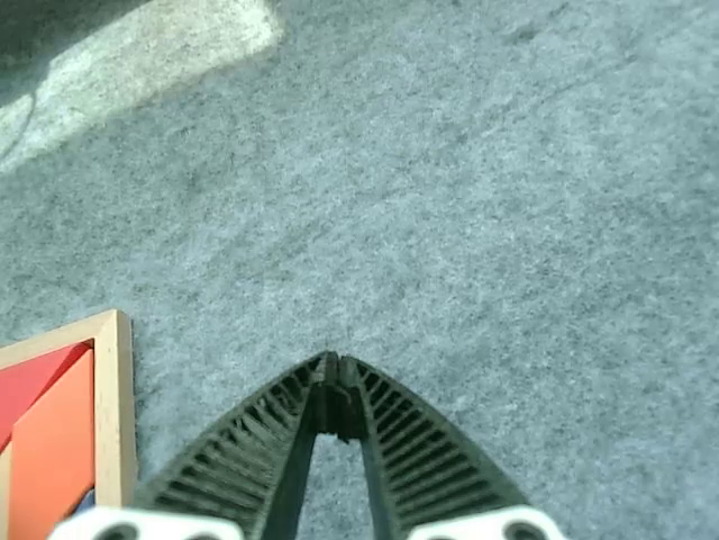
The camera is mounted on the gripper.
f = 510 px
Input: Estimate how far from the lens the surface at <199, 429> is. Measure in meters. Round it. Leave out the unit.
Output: 0.17
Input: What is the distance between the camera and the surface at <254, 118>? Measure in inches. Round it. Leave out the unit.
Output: 9
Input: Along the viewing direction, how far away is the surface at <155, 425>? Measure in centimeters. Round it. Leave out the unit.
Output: 18
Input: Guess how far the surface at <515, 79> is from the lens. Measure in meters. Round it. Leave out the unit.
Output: 0.20
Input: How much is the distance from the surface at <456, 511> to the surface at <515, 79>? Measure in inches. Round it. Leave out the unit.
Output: 7
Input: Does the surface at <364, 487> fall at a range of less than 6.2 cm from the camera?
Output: No
